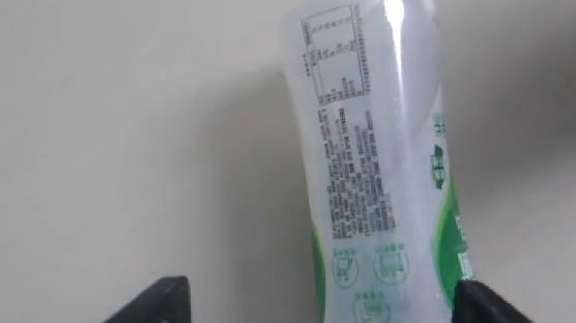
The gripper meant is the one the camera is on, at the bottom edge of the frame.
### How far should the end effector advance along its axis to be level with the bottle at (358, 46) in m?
approximately 0.081 m

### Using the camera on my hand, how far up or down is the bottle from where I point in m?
up 0.054 m

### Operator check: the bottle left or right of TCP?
right

